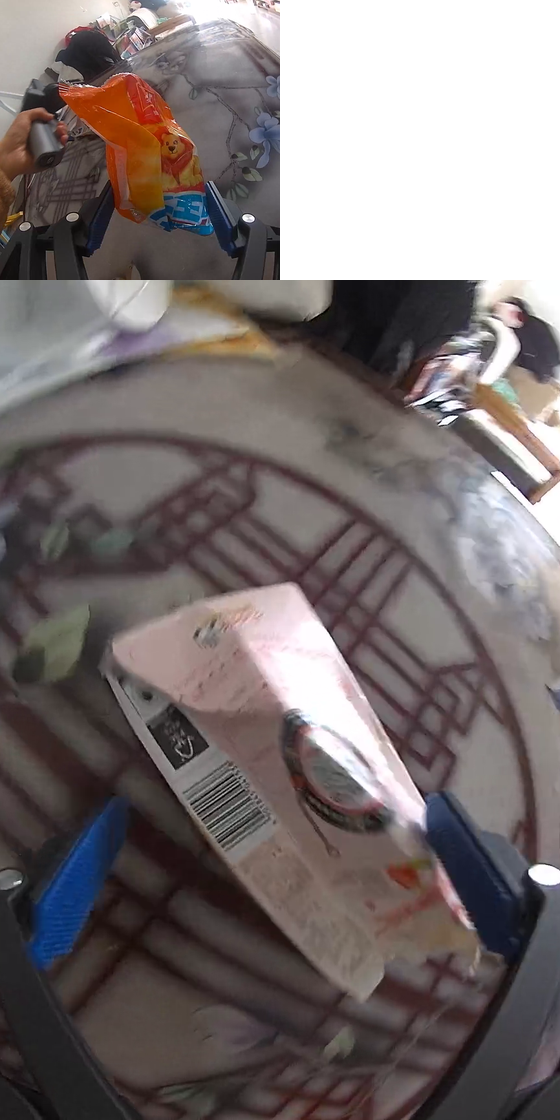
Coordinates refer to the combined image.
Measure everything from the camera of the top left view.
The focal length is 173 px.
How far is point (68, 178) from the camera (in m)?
0.329
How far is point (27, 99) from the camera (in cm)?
19.9
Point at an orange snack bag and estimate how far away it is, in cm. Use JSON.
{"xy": [148, 149], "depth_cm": 8.8}
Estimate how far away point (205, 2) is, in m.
3.467
